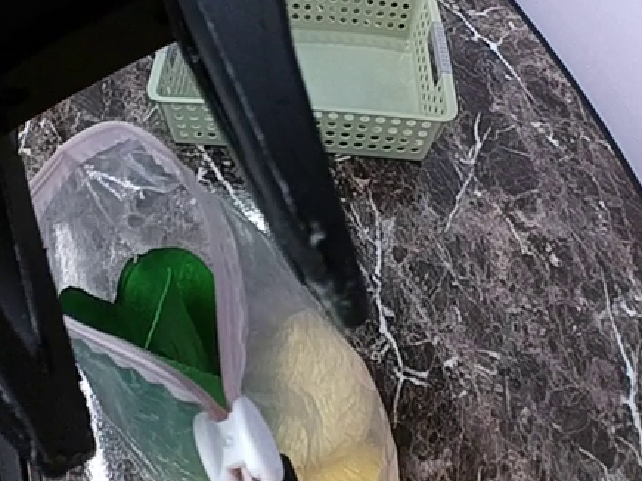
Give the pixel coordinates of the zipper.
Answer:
(230, 335)

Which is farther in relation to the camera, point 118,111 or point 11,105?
point 118,111

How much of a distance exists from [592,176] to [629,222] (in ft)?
0.23

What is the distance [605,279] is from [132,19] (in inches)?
21.15

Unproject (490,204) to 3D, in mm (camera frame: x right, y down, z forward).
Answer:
(180, -37, 517)

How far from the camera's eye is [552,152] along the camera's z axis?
55.7 centimetres

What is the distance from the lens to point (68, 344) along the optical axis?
7.4cm

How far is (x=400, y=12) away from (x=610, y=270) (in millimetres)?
386

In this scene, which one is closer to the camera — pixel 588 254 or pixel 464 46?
pixel 588 254

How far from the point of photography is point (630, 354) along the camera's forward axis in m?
0.46

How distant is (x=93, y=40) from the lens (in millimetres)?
93

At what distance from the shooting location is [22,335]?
0.06 meters

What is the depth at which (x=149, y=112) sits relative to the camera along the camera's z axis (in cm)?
52.9

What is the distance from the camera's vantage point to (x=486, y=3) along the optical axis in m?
0.67

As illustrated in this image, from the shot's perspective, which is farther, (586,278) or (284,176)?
(586,278)

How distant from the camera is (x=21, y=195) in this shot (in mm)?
87

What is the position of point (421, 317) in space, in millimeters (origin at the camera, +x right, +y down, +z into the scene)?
(93, 71, 458)

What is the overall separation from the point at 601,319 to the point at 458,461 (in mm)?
214
